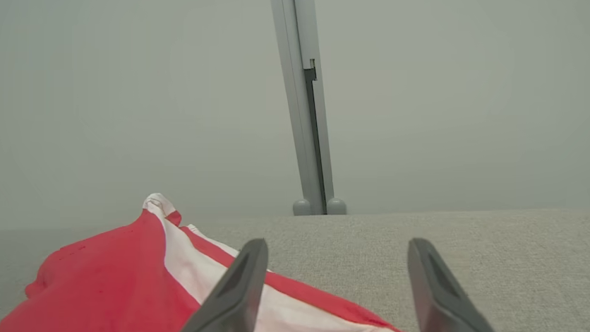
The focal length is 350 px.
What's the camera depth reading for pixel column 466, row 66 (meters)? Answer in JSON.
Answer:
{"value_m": 0.576}
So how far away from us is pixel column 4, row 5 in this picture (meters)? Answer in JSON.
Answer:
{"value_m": 0.726}
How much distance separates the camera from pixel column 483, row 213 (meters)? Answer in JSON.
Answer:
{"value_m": 0.337}
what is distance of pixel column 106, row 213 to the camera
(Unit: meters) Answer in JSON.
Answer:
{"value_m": 0.858}
